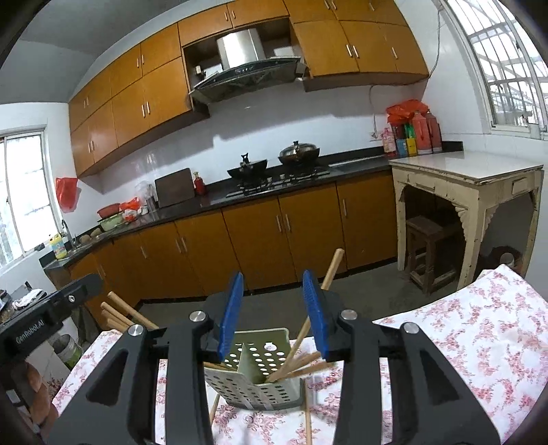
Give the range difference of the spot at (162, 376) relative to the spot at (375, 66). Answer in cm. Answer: approx. -84.5cm
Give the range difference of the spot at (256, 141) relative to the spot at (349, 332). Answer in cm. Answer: approx. 167.9cm
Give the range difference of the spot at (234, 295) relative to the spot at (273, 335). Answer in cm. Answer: approx. -14.6cm
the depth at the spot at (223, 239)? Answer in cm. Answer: approx. 142.8cm
